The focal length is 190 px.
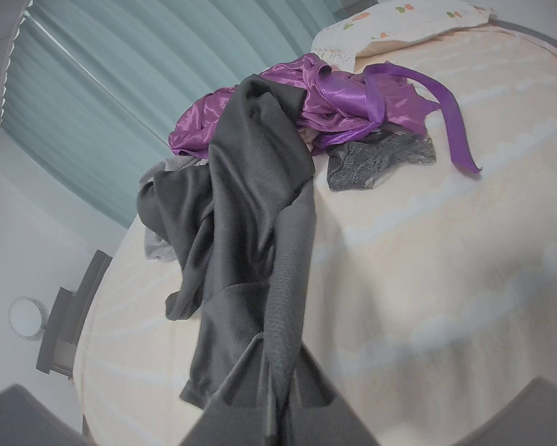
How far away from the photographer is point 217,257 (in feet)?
0.446

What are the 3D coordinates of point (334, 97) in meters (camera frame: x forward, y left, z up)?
(0.170, -0.057, 0.128)

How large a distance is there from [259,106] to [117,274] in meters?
0.802

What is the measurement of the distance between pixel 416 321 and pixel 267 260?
0.107 metres

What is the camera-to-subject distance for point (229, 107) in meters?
0.171

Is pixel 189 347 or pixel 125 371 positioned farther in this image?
pixel 125 371

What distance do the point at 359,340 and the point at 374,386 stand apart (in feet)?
0.086

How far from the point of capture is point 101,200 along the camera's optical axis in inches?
70.68

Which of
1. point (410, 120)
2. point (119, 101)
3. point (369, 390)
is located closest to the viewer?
point (369, 390)

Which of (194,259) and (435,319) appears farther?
(194,259)

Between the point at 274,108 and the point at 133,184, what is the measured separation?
2173 millimetres

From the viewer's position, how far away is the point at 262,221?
157 millimetres

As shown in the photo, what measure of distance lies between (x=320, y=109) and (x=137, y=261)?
56.2 centimetres

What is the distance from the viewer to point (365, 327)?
3.55 inches

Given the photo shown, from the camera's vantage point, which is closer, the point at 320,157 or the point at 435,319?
the point at 435,319

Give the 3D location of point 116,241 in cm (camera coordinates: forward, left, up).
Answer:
(203.6, 218.8, -21.4)

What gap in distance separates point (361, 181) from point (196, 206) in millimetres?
160

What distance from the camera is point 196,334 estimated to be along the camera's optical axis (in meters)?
0.158

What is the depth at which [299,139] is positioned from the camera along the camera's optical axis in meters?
0.174

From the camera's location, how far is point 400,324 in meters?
0.080

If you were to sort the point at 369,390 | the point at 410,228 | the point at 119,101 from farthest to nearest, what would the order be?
1. the point at 119,101
2. the point at 410,228
3. the point at 369,390

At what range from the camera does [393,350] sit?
0.244 ft

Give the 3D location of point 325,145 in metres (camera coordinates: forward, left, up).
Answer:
(0.186, -0.048, 0.080)
